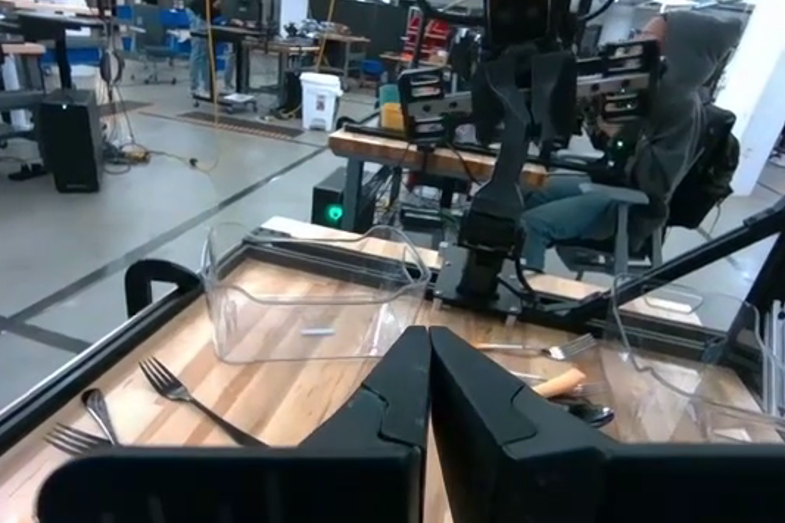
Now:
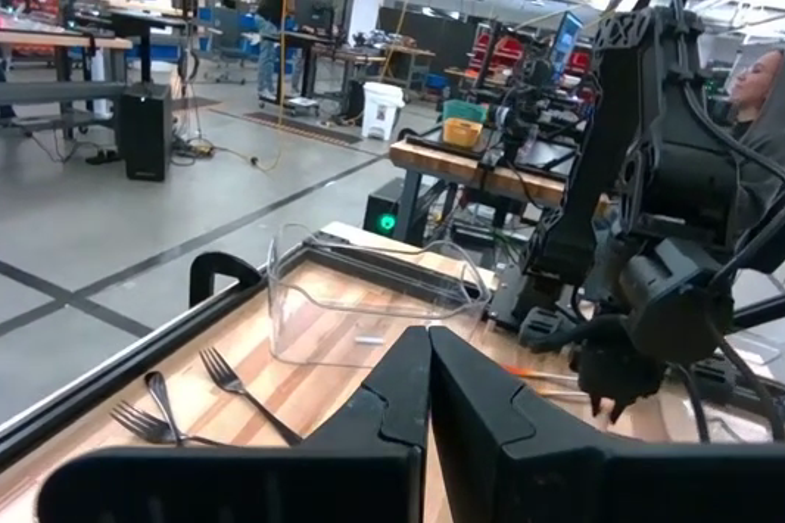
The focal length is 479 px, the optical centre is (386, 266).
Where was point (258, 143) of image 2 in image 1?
[196, 144]
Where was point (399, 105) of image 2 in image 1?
[338, 94]
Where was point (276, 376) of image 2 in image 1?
[222, 379]
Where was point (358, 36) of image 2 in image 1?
[290, 26]
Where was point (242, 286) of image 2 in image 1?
[180, 291]
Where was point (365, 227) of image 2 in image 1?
[313, 220]
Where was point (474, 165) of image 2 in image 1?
[414, 148]
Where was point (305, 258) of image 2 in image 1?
[246, 256]
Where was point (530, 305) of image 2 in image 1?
[474, 280]
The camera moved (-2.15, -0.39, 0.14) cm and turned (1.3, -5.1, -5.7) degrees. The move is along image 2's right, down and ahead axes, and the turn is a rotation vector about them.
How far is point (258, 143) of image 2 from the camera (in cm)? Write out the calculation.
Same point in image 1: (196, 144)
Lens distortion: small
With the camera's turn undone = (196, 144) rotated by (-1.3, 5.1, 5.7) degrees = (257, 143)
Disparity in x = 257 - 258 = -1 px, too small to triangulate
Estimated depth ≈ 483.4 cm
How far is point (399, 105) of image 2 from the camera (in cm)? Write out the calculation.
Same point in image 1: (338, 94)
Lens distortion: small
With the camera's turn undone = (338, 94) rotated by (-1.3, 5.1, 5.7) degrees = (397, 105)
Disparity in x = 397 - 399 = -2 px, too small to triangulate
Estimated depth ≈ 525.7 cm
